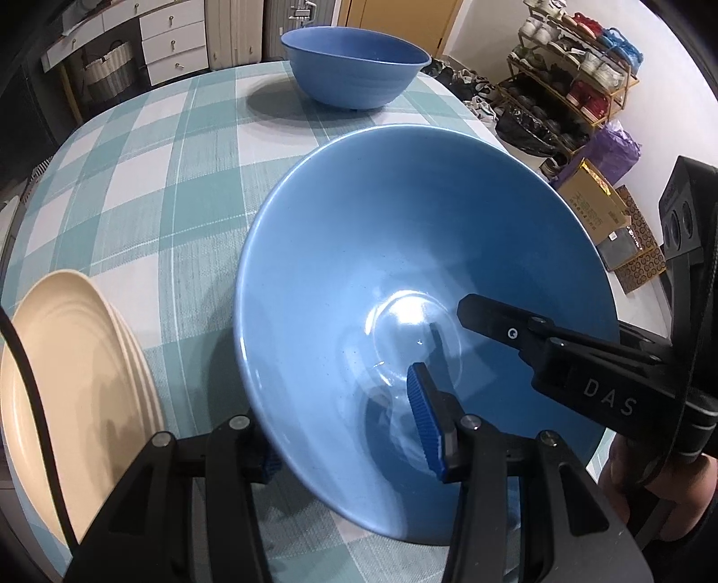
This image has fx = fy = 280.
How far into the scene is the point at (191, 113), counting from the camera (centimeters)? Approximately 23.9 cm.
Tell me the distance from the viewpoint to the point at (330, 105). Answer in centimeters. 27.2 cm, roughly.
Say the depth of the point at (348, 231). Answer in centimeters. The depth is 13.1 cm.
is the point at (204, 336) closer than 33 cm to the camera Yes
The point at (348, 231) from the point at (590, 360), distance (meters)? 0.115 m
